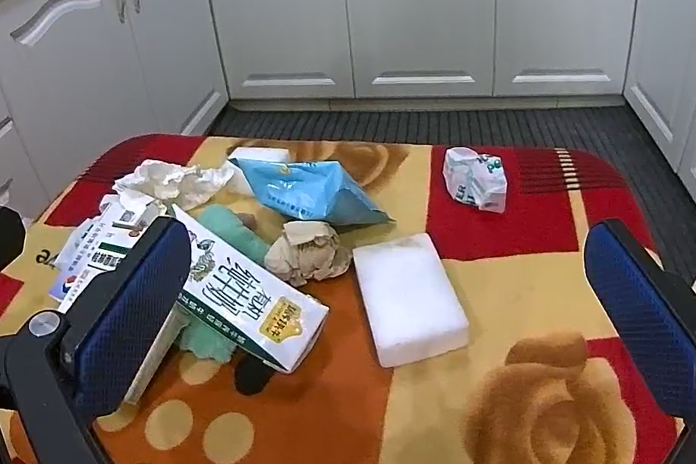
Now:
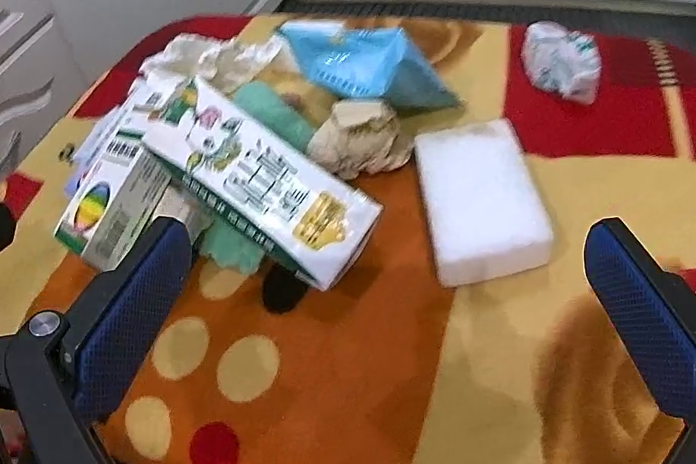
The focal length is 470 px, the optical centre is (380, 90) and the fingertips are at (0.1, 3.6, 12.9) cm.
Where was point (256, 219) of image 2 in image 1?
[229, 318]
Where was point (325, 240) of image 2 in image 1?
[286, 334]
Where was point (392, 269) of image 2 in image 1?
[340, 357]
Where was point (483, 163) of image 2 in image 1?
[410, 268]
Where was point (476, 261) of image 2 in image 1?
[408, 346]
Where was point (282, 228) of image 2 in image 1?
[251, 325]
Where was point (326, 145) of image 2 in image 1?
[279, 259]
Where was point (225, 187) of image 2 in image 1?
[203, 294]
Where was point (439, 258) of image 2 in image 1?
[378, 345]
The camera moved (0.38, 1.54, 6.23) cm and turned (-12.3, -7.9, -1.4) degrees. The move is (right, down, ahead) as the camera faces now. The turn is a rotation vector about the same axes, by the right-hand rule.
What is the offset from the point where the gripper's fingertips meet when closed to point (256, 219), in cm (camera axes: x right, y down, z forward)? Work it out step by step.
In image 1: (229, 318)
Lens distortion: too large to triangulate
Estimated depth ≈ 20.8 cm
Right of the camera ≈ -5.8 cm
Down from the camera ≈ 6.0 cm
Offset = (right, down, depth) - fingertips = (-5.8, 6.0, 20.8) - (0.1, 3.6, 12.9) = (-5.9, 2.4, 7.9) cm
Between the fingers? no
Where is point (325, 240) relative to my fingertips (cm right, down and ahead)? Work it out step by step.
In image 1: (286, 334)
Lens distortion: too large to triangulate
Estimated depth ≈ 21.1 cm
Right of the camera ≈ -2.5 cm
Down from the camera ≈ 7.0 cm
Offset = (right, down, depth) - fingertips = (-2.5, 7.0, 21.1) - (0.1, 3.6, 12.9) = (-2.6, 3.4, 8.2) cm
Between the fingers? no
